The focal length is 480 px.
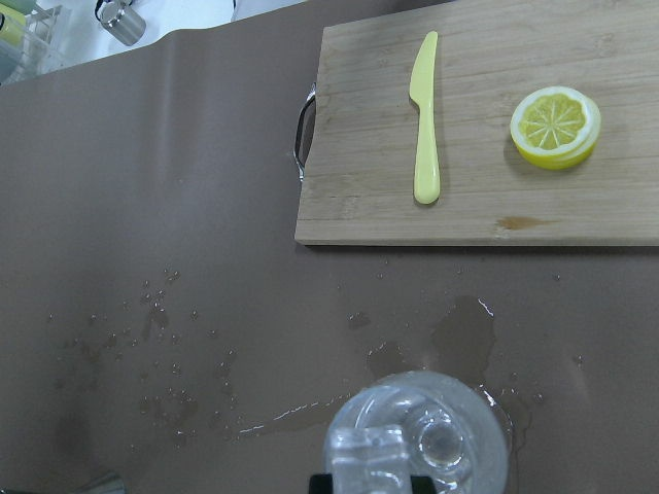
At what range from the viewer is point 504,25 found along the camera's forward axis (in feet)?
1.387

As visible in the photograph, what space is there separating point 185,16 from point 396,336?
0.685 metres

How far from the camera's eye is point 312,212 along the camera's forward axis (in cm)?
44.9

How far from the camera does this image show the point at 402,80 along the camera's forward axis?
449 millimetres

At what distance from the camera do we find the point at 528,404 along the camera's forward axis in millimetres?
347

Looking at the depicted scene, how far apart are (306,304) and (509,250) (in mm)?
184

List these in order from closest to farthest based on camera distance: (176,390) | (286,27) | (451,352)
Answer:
(451,352), (176,390), (286,27)

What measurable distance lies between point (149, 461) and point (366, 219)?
31.6cm

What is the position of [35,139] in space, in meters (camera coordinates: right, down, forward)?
(-0.434, -0.156, 0.699)

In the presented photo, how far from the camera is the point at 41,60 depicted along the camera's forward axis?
0.808 metres

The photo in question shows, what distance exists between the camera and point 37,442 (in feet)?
1.742

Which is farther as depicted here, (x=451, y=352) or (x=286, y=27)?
(x=286, y=27)

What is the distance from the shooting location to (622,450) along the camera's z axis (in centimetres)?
31.7

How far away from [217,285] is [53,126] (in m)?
0.410

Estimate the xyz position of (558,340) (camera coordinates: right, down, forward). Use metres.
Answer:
(0.168, 0.070, 0.351)

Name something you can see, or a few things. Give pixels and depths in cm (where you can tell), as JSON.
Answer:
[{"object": "cube", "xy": [367, 455], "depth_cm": 16.3}, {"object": "glass", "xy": [453, 437]}]

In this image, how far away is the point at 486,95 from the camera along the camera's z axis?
0.410 meters

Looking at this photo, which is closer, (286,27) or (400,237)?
(400,237)
